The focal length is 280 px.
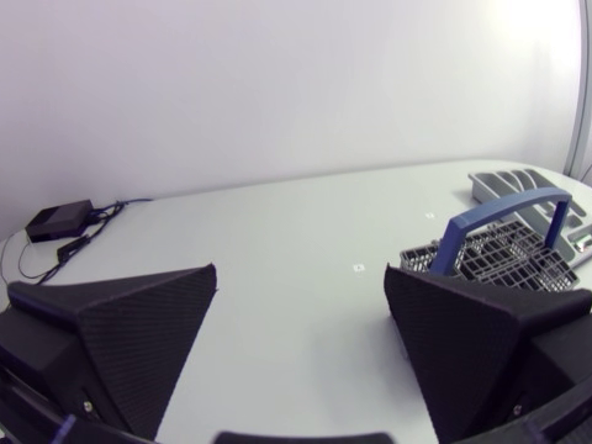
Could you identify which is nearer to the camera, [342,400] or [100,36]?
[342,400]

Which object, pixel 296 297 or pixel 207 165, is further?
pixel 207 165

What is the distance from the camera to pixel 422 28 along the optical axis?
57.4 centimetres

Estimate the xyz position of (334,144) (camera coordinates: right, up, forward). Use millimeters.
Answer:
(106, 210, 739)

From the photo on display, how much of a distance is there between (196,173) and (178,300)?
27.77 inches

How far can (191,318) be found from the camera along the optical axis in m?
0.09

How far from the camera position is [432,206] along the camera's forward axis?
0.60 metres

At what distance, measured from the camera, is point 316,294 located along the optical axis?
423 millimetres

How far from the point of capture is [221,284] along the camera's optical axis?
454 mm

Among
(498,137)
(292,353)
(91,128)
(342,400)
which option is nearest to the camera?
(342,400)

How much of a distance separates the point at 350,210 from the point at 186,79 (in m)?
0.51

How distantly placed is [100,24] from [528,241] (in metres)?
0.99

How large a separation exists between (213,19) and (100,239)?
60.8 centimetres

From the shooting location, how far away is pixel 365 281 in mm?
433

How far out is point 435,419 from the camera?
61 mm

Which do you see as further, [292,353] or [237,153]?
[237,153]

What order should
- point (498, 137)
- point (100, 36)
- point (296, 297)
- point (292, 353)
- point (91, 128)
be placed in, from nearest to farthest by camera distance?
point (292, 353)
point (296, 297)
point (100, 36)
point (91, 128)
point (498, 137)

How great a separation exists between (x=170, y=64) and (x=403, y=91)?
623 mm

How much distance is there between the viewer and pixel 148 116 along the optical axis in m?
0.61

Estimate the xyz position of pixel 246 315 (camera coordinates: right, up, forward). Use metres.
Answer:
(-0.074, -0.139, 0.397)

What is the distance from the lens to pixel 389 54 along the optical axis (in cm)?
61.3

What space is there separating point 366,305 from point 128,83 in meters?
0.73

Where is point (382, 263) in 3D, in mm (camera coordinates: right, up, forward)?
(150, -73, 465)
